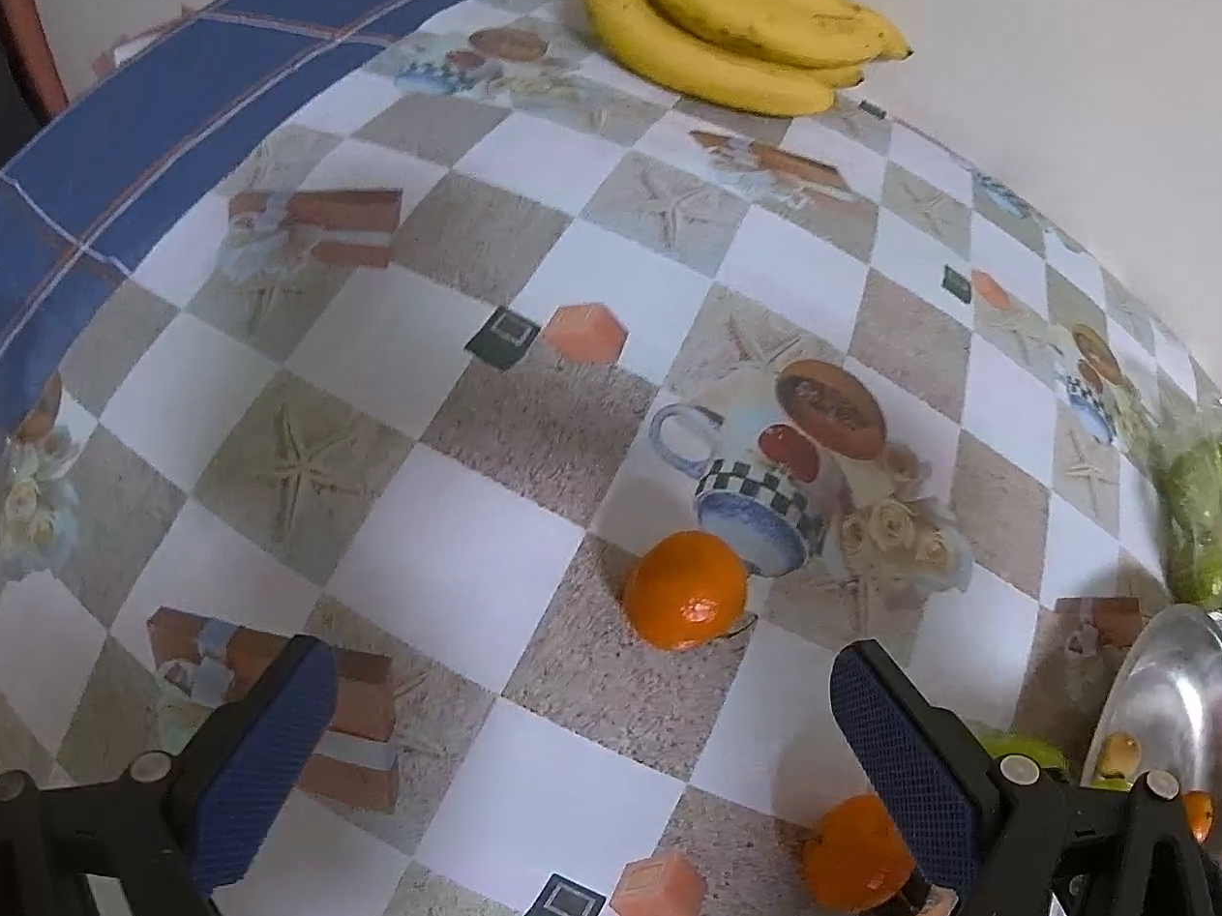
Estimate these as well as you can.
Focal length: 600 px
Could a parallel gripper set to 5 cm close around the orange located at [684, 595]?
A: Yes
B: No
A
